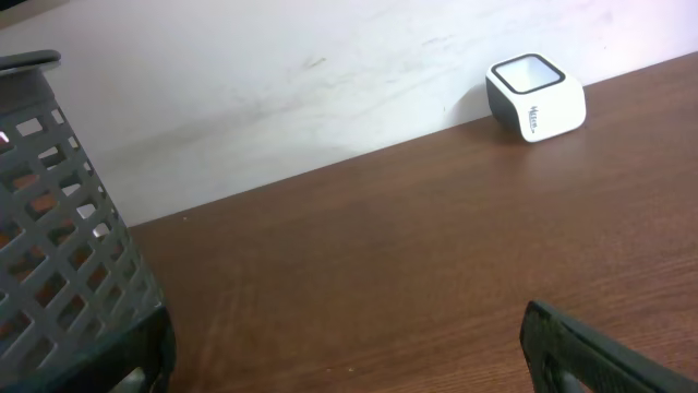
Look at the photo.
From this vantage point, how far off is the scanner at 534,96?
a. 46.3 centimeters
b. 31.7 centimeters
a. 46.3 centimeters

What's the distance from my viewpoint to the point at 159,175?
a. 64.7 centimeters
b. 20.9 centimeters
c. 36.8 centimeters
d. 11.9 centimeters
a. 64.7 centimeters

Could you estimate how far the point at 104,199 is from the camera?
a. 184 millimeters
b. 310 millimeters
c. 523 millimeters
b. 310 millimeters

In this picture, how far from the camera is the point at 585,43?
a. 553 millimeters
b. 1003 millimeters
a. 553 millimeters

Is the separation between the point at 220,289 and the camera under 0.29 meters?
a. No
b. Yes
a. No

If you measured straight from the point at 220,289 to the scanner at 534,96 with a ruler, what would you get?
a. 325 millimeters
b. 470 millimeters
b. 470 millimeters

